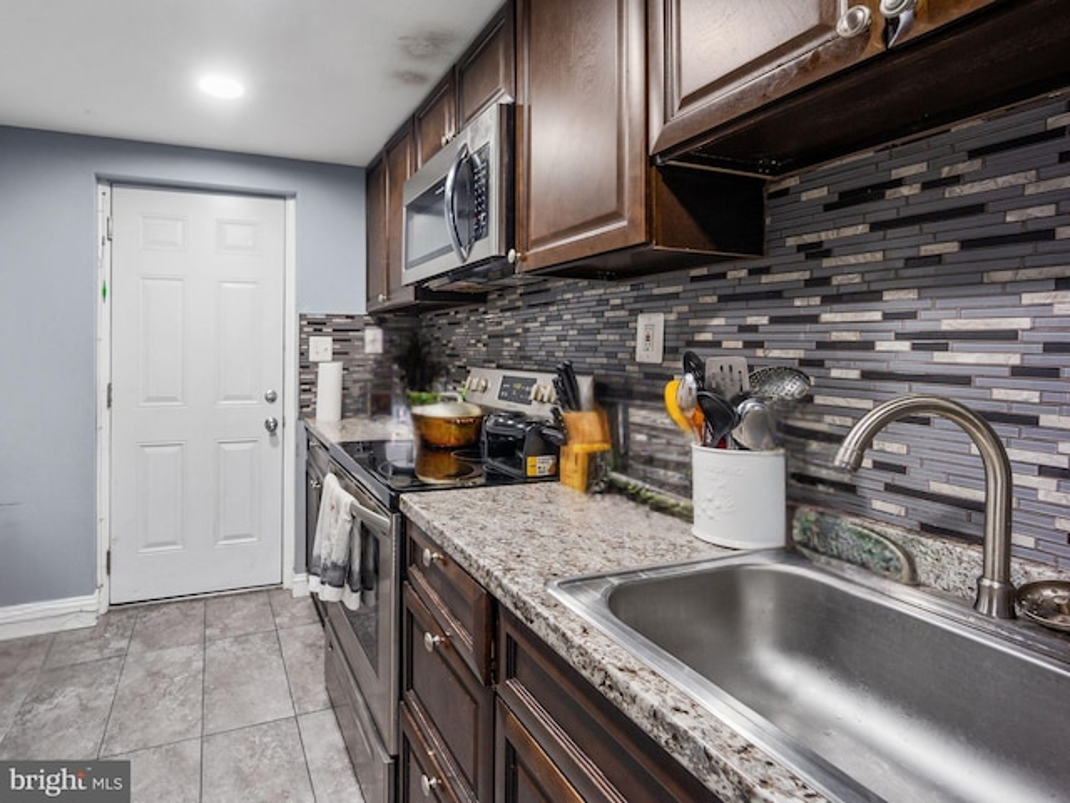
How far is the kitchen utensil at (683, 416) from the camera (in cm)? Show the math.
Endpoints: (666, 383), (701, 438)
Physical span ≈ 13.6 cm
Span in the image = √((701 − 666)² + (438 − 383)²) = 65 px
Focal length ≈ 640 px
Distance = focal length × physical span ÷ span in the image = 640 × 13.6 ÷ 65 = 133.9 cm
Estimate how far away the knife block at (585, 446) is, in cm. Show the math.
Endpoints: (587, 410), (583, 493)
Physical span ≈ 21.3 cm
Span in the image = √((587 − 583)² + (493 − 410)²) = 83 px
Distance = focal length × physical span ÷ span in the image = 640 × 21.3 ÷ 83 = 164.2 cm
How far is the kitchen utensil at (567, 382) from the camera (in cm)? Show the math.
Endpoints: (563, 361), (574, 411)
Physical span ≈ 13.2 cm
Span in the image = √((574 − 563)² + (411 − 361)²) = 51 px
Distance = focal length × physical span ÷ span in the image = 640 × 13.2 ÷ 51 = 165.6 cm
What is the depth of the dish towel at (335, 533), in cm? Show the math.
Endpoints: (333, 473), (333, 602)
Physical span ≈ 36.5 cm
Span in the image = 602 − 473 = 129 px
Distance = focal length × physical span ÷ span in the image = 640 × 36.5 ÷ 129 = 181.1 cm
